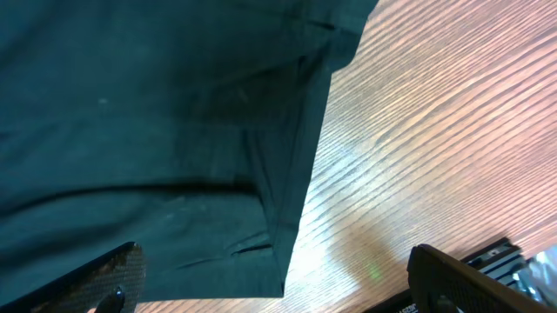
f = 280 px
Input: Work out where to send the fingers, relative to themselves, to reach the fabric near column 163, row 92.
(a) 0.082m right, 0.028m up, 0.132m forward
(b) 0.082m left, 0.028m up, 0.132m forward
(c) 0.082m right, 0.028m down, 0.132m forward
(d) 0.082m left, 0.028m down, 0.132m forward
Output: b
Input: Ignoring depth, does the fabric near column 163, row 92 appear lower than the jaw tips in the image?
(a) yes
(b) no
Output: b
